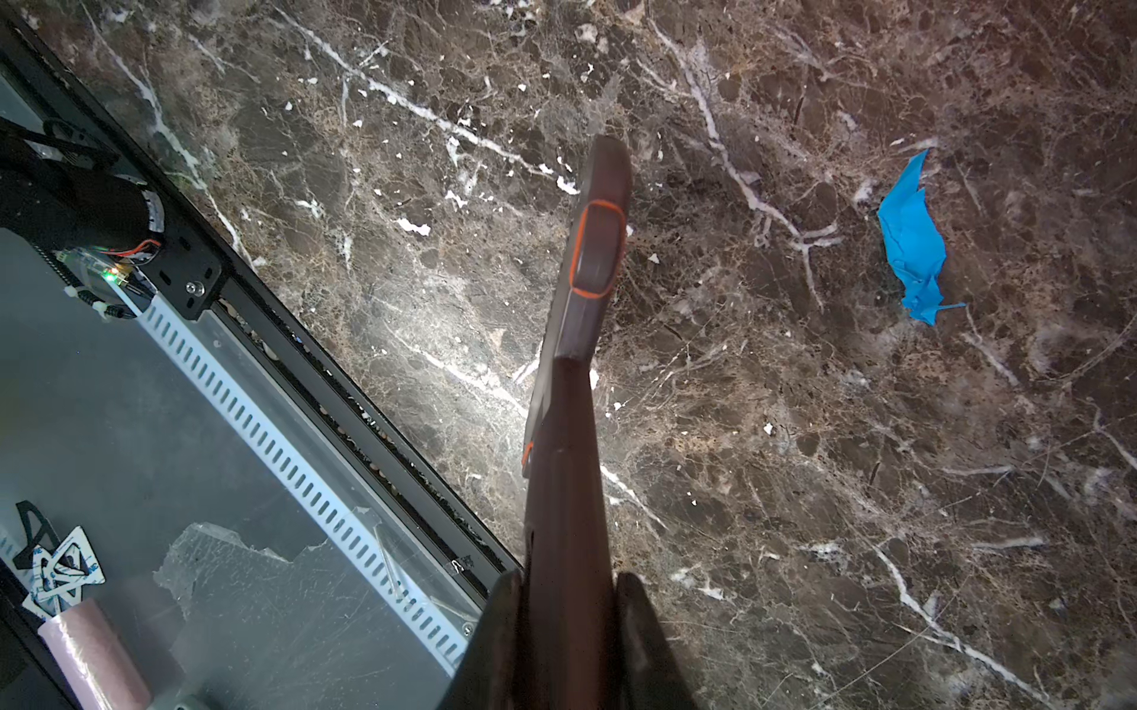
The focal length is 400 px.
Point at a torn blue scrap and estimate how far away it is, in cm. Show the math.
Position in the image: (914, 242)
Edge pixels: (900, 176), (934, 323)
Apparent size = √((934 − 900)² + (323 − 176)²) = 151 px
Real size ≈ 9.4 cm
Distance from the camera = focal length × real size ÷ apparent size = 400 × 9.4 ÷ 151 = 24.9 cm
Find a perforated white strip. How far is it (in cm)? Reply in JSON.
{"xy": [163, 323], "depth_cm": 39.8}
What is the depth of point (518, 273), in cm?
32.7
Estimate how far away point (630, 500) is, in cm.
33.1
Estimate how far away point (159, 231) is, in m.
0.372
